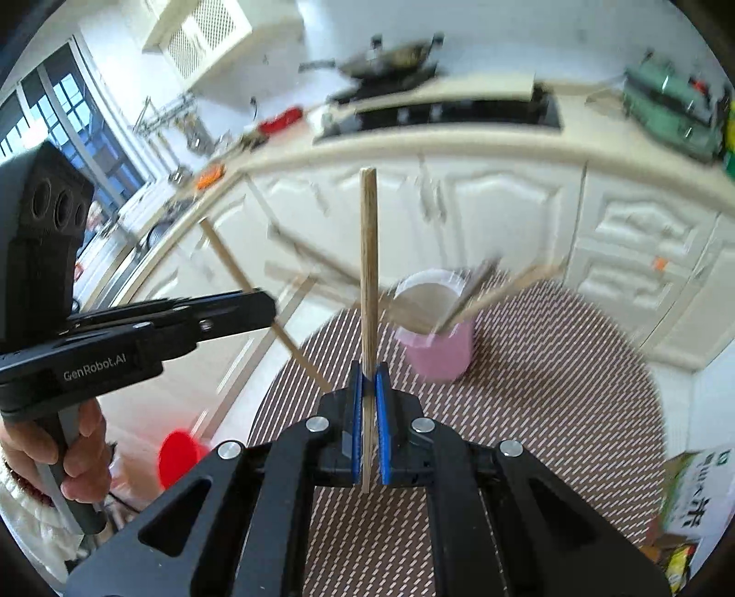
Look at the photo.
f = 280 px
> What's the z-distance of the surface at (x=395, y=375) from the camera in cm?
34.1 cm
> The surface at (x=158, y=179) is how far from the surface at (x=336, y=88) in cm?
106.5 cm
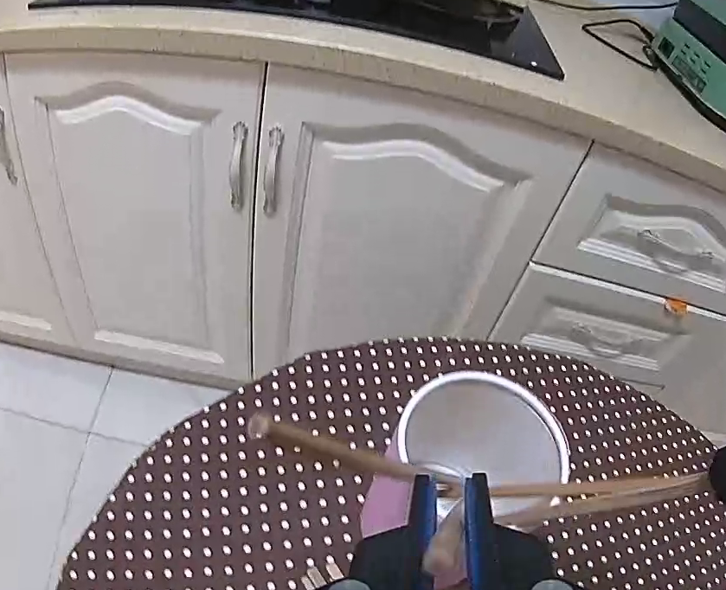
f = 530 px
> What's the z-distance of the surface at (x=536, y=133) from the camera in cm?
59.0 cm
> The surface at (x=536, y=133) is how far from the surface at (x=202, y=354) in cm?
71.4 cm
